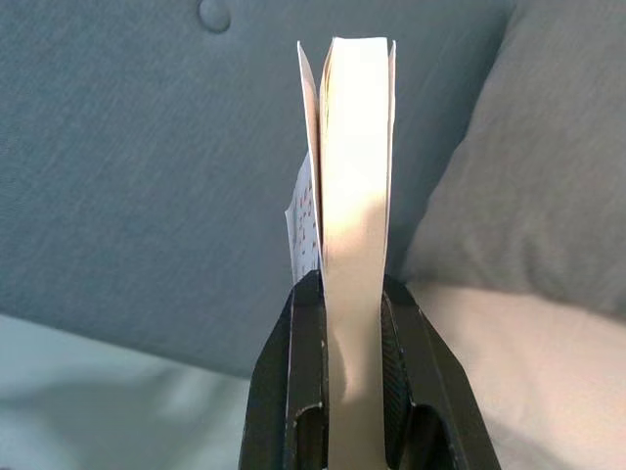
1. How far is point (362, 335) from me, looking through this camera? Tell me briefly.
Looks like 0.084 meters.
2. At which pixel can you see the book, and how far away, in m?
(353, 196), 0.090 meters
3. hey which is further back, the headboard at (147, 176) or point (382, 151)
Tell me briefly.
The headboard at (147, 176) lies farther out.
